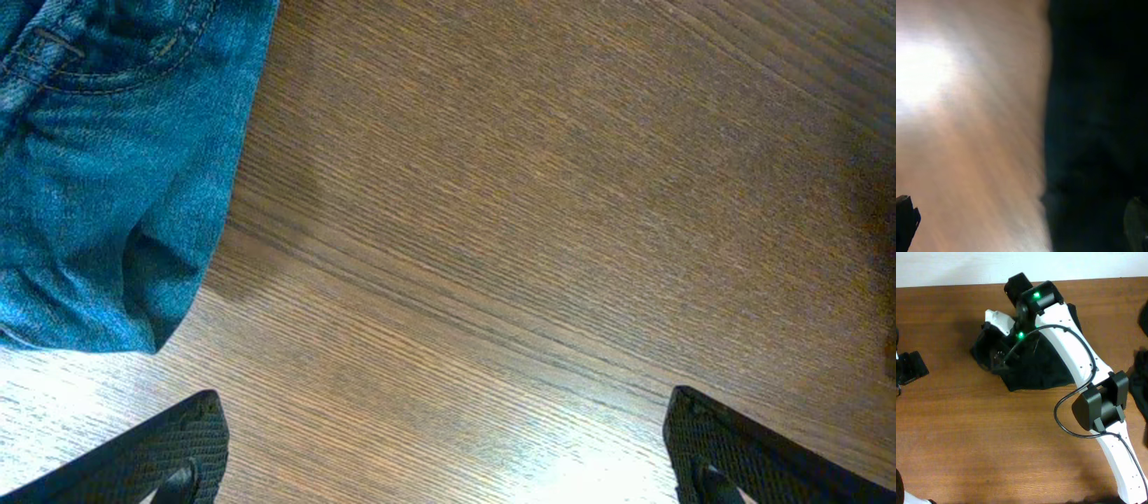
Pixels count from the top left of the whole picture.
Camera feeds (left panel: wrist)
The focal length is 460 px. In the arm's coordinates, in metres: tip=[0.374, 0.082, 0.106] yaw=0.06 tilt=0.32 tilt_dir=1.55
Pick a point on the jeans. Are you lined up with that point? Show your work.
Jeans: pixel (114, 156)
Spot straight below the gripper: (440, 291)
Error right in the image ≈ -0.107 m
Error up in the image ≈ 0.057 m
Image right, in the arm's axes = (cos(yaw), sin(yaw)) = (cos(0.06), sin(0.06)) = (0.998, 0.060)
Image up, in the arm's axes = (-sin(yaw), cos(yaw)) = (-0.060, 0.998)
Move = error right * image right + error up * image up = -0.107 * (0.998, 0.060) + 0.057 * (-0.060, 0.998) = (-0.110, 0.050) m
Target = tip + move = (0.374, 0.082) + (-0.110, 0.050) = (0.264, 0.132) m
Distance to move = sqrt((-0.110)^2 + 0.050^2) = 0.121 m
Lined up (within 0.02 m)? 0.121 >= 0.02, so no
